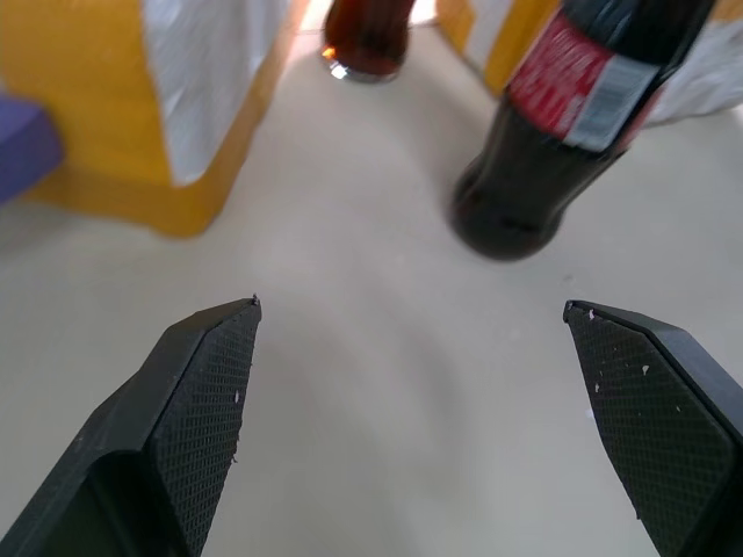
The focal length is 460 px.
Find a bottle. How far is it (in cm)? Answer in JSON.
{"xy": [584, 89], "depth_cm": 15.4}
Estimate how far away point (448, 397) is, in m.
0.188
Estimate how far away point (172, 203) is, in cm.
18.1
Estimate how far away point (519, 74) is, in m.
0.173
